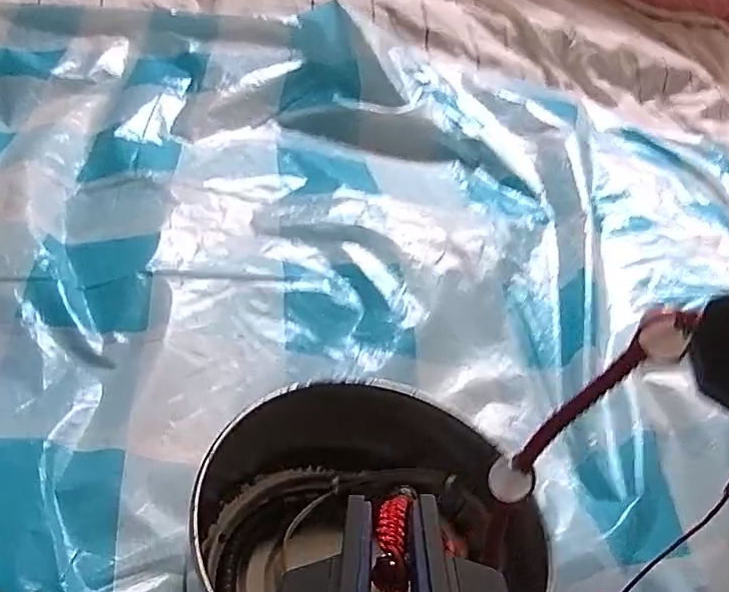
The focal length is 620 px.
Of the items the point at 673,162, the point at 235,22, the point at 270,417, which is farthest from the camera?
the point at 673,162

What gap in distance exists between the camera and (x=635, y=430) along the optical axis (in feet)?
0.778

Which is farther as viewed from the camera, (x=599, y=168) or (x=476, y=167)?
(x=599, y=168)

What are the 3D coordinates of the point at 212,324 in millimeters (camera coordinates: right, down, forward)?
(-60, 11, 237)

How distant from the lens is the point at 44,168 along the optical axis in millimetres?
291

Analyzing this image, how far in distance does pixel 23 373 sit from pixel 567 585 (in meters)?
0.204

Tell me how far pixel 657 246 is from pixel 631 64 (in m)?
0.419

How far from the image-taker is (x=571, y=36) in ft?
2.104

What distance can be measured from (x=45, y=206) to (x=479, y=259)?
0.219 m

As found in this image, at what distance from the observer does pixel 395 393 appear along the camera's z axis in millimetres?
184

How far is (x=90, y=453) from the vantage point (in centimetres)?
18.1

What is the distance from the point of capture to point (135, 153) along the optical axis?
0.322 metres

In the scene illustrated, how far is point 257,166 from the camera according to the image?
33.9 centimetres

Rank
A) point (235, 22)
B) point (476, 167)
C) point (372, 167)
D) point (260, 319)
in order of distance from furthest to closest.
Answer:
point (235, 22), point (476, 167), point (372, 167), point (260, 319)

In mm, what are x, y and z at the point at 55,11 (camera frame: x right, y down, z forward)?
(-246, -234, 413)

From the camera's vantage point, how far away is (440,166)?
390 millimetres

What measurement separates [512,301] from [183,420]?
0.171 m

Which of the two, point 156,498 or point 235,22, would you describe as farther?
point 235,22

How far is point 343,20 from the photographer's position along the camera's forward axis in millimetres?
427

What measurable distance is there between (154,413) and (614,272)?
264 mm

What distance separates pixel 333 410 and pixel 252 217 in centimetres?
14.4

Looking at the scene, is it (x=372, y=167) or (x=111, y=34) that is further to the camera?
(x=111, y=34)

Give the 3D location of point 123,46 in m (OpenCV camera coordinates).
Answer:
(-0.181, -0.192, 0.414)
